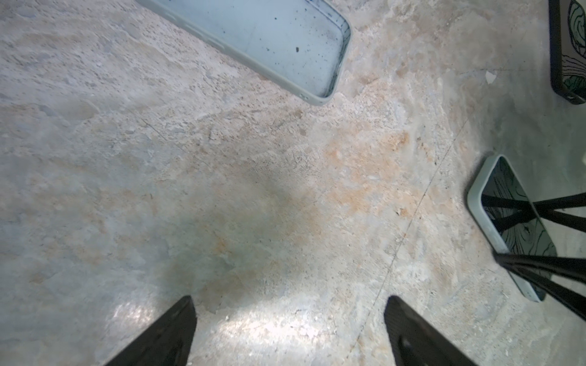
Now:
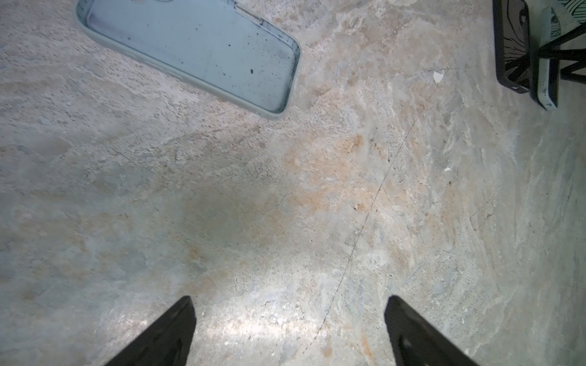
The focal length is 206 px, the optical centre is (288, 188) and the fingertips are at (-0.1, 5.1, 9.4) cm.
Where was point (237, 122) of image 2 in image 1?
[277, 104]
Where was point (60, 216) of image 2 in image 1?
[79, 189]
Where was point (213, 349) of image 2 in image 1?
[235, 359]
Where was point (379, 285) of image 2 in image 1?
[419, 302]
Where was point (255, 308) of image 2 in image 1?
[284, 316]
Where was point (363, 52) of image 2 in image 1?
[414, 42]
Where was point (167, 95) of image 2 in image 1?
[205, 66]
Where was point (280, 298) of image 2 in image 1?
[312, 307]
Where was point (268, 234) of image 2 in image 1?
[303, 232]
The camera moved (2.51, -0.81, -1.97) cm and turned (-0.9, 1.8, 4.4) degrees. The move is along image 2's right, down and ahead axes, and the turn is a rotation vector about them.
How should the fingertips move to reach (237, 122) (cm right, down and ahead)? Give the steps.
Match in image 1: (277, 104)
Lens distortion: small
With the camera's turn undone = (277, 104) rotated by (0.9, -1.8, -4.4) degrees = (264, 101)
Shift in x = 264 − 237 = 27 px
Pixels from centre = 264 − 288 = -24 px
Depth = (focal length × move right − pixels from centre × move ahead) / shift = (206 × 2.51 − (-24) × (-1.97)) / 27 = (517.06 − 47.28) / 27 = 469.78 / 27 = 17.4 cm
Right of the camera ≈ -4.3 cm
Down from the camera ≈ -5.2 cm
From the fingertips = (right, down, depth) − fingertips = (-4.3, -5.2, 17.4) − (-0.1, 5.1, 9.4) = (-4.2, -10.3, 8.0) cm
Is that point where the fingertips would close? no
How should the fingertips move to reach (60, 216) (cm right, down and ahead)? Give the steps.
Match in image 1: (79, 189)
Lens distortion: small, but non-square pixels can throw off triangulation
Estimated depth ≈ 12.6 cm
Right of the camera = (x − centre x) × depth / focal length = (60 − 288) × 12.6 / 206 = -13.9 cm
Down from the camera = (y − centre y) × depth / focal length = (216 − 188) × 12.6 / 206 = 1.7 cm
From the fingertips = (right, down, depth) − fingertips = (-13.9, 1.7, 12.6) − (-0.1, 5.1, 9.4) = (-13.8, -3.4, 3.2) cm
Is that point where the fingertips would close? no
